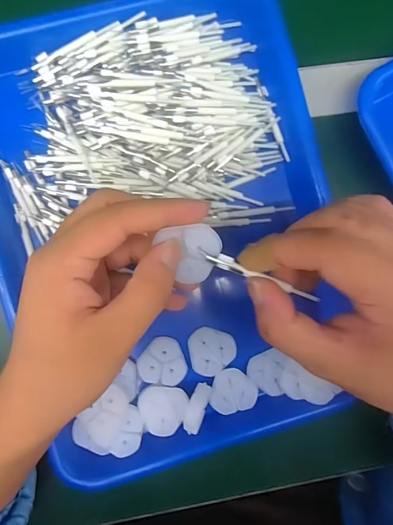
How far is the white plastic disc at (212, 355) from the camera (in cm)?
28.5
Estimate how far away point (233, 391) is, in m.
0.28
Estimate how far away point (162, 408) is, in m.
0.27
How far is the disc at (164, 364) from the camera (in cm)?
28.2
